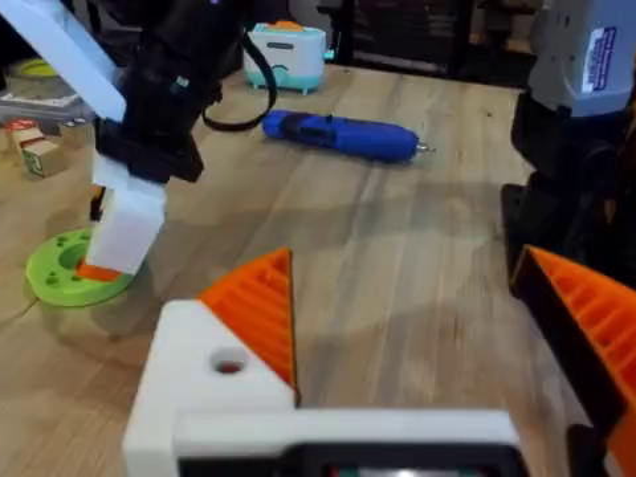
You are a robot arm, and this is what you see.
In this picture, how far from the camera is the surface at (113, 297)? Answer in a sentence.
=> Relative to the camera, the surface at (113, 297) sits at a depth of 39.5 centimeters.
what is distance of the surface at (142, 74) to the camera
Answer in a sentence.
=> The surface at (142, 74) appears at a camera distance of 29.5 centimeters.
Say the depth of the surface at (73, 159). Answer in a sentence.
=> Judging by eye, the surface at (73, 159) is 57.8 centimeters from the camera.
